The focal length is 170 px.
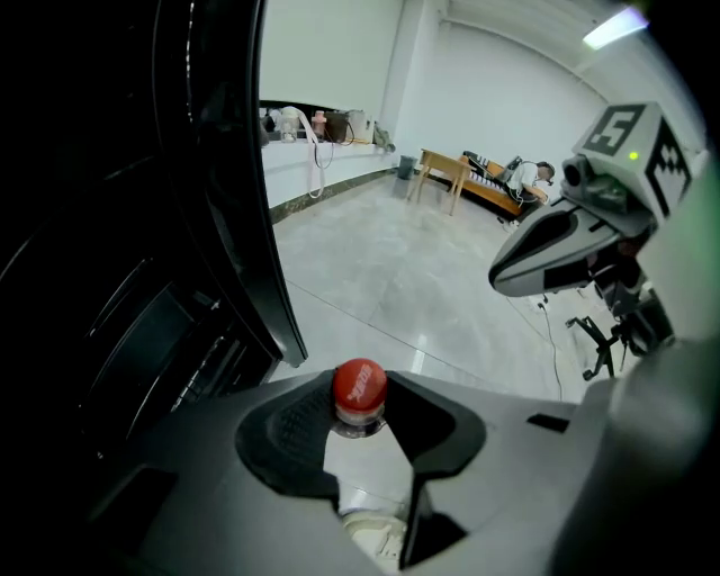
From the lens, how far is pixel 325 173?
1012 mm

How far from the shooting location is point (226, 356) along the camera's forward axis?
29.5 cm

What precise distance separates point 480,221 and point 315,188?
1702 millimetres

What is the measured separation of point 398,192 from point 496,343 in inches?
62.41

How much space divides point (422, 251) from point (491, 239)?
3.085 feet

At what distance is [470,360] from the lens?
502 mm

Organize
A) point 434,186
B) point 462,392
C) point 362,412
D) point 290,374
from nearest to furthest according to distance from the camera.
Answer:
1. point 462,392
2. point 362,412
3. point 290,374
4. point 434,186

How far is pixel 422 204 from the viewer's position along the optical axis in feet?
4.81

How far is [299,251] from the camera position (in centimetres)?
73.5

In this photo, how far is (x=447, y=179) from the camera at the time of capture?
8.205 feet

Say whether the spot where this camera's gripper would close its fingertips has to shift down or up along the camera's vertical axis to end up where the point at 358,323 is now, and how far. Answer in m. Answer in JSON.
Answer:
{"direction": "down", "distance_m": 0.060}

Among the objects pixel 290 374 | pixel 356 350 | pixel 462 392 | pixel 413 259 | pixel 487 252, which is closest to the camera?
pixel 462 392

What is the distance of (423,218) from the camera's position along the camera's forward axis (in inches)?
47.98

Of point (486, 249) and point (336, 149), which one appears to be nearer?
point (336, 149)

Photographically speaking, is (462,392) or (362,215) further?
(362,215)

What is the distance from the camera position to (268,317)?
0.736ft

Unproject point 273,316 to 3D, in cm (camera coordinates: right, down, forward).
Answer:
(-12.6, 4.1, 23.0)

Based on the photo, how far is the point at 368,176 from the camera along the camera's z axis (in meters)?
1.60

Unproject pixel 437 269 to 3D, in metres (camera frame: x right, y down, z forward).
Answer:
(0.384, -0.096, 0.807)

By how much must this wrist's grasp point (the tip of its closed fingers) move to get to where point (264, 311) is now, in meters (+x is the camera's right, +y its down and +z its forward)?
(-0.138, -0.023, 0.104)

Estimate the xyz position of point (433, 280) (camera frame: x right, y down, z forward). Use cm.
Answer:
(33.6, -3.6, 74.3)

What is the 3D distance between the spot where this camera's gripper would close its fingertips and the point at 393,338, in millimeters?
440

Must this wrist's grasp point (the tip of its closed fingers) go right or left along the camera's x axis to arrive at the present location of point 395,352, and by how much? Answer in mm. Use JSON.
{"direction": "right", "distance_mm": 98}

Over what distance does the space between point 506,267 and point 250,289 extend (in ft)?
0.85

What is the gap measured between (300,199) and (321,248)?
436 millimetres

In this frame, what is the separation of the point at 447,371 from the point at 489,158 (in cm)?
320.9

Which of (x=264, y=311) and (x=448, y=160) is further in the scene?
(x=448, y=160)
